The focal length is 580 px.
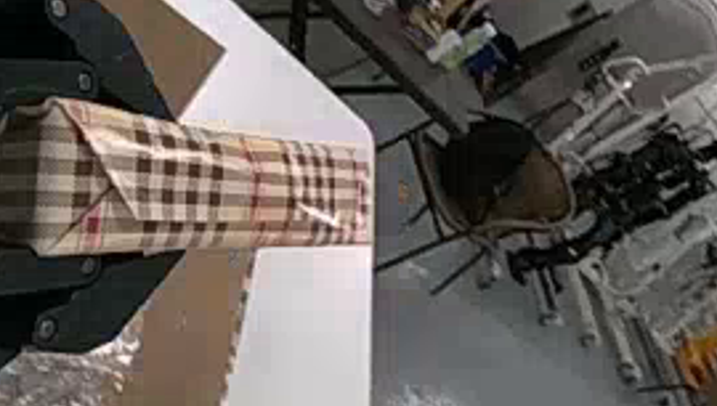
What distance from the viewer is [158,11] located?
41.0 centimetres

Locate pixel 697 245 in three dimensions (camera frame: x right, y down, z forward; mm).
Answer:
(2795, 355, 4506)

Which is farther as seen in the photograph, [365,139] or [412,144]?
[412,144]

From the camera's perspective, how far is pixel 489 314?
2972 mm

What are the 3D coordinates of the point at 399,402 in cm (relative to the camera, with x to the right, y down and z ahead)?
(15.2, 71.3, 208.9)

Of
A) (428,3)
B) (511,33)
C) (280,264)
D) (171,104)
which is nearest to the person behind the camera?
(171,104)

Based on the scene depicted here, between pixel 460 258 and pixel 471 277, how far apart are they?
0.11m

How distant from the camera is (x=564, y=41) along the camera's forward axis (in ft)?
14.39

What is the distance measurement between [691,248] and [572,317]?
1532 millimetres

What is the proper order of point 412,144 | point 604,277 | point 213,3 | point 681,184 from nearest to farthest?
point 213,3
point 412,144
point 681,184
point 604,277

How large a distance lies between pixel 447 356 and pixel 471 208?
2.345 ft

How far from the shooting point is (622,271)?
478.7 cm

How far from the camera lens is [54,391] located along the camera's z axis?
0.28m

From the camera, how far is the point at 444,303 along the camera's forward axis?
105.36 inches

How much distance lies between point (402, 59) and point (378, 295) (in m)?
1.13

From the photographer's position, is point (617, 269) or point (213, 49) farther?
point (617, 269)

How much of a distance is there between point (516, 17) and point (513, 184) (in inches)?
132.65

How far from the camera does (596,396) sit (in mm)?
3471

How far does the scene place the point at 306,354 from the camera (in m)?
0.58

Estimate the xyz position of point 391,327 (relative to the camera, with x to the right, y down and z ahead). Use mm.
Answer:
(135, 488, 2281)

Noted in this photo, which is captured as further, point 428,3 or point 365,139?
point 428,3

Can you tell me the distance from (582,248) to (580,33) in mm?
2059

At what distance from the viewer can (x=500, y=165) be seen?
6.808ft
